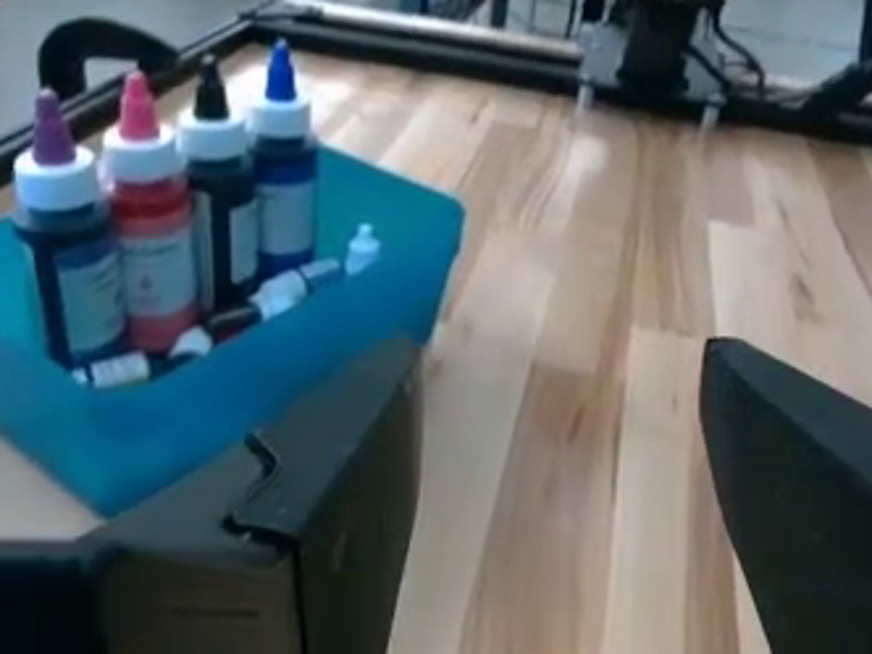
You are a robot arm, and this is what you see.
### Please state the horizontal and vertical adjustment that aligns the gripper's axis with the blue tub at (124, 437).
Shift 12.7 cm to the left and 9.3 cm down.

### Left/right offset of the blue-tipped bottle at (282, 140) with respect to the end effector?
Just about 11.3 cm to the left.

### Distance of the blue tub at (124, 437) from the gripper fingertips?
Close to 20.1 cm.

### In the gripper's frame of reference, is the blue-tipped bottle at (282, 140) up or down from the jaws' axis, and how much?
You'd move 3.8 cm down.

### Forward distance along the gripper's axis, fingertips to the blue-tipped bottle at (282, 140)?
About 28.6 cm, forward only.

